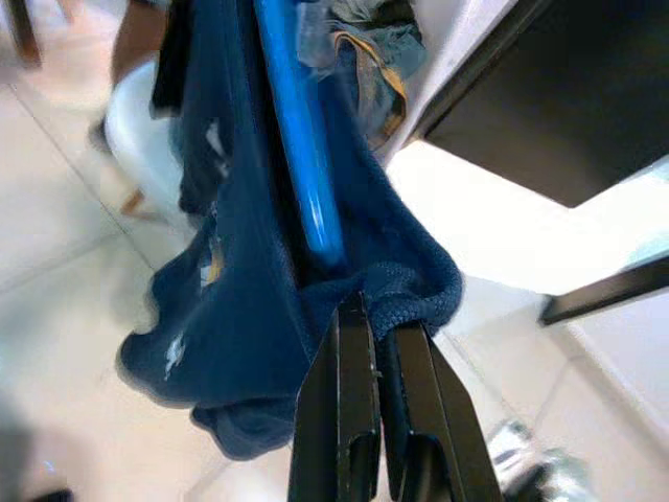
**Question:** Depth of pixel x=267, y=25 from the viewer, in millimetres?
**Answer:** 140 millimetres

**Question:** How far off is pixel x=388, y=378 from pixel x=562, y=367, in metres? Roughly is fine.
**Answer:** 1.12 metres

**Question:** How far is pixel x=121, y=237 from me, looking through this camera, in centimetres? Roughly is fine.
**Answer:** 89 centimetres

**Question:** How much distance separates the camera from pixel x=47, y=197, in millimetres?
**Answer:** 872 millimetres

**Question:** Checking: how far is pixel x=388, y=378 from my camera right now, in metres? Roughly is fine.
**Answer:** 0.08 metres

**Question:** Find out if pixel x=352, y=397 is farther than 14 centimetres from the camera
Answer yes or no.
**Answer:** No

